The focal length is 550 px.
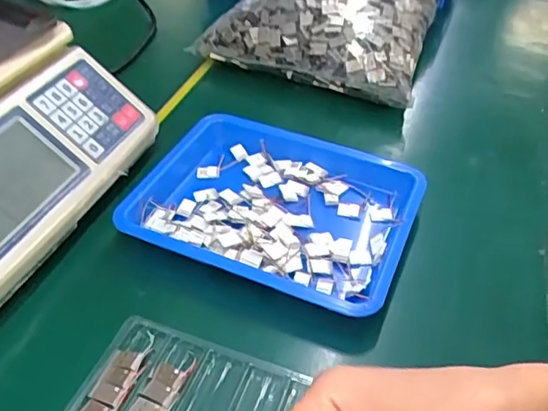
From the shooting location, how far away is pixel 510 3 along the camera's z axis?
924mm

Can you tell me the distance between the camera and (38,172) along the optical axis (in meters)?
0.424

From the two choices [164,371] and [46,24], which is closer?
[164,371]

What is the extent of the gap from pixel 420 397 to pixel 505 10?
891 millimetres

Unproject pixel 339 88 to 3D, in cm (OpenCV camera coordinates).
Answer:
(7.1, -12.7, 59.6)

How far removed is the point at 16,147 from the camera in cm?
42.3

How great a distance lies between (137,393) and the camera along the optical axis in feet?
1.120

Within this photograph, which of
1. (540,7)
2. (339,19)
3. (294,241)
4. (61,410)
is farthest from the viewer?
(540,7)

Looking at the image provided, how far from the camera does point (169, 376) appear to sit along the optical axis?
0.348 metres

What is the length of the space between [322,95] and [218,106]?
0.119m

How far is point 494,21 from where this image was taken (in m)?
0.915

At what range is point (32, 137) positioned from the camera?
43.0 centimetres

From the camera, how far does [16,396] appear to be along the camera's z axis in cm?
34.9

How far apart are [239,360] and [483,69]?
18.85 inches

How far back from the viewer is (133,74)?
31.70 inches

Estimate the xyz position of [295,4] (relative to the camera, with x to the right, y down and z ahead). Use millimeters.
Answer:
(24, -218, 597)

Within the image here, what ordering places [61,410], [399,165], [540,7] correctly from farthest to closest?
[540,7], [399,165], [61,410]

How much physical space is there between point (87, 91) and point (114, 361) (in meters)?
0.238

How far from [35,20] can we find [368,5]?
0.334 metres

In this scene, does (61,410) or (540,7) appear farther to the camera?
(540,7)

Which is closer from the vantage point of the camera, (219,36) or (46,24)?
(46,24)

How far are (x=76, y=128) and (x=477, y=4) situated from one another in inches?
28.32

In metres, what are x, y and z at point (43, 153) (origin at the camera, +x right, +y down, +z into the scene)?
(-0.180, -0.040, 0.433)
